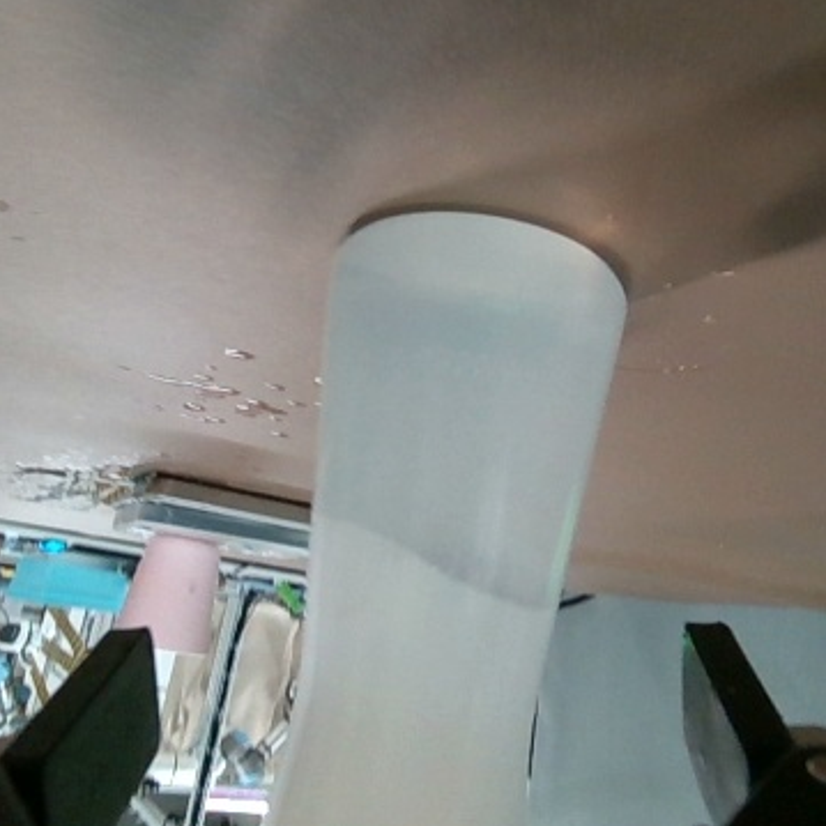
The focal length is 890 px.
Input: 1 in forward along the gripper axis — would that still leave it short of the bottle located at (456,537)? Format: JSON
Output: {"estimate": false}
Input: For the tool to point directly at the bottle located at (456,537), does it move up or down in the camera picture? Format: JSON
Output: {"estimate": "up"}
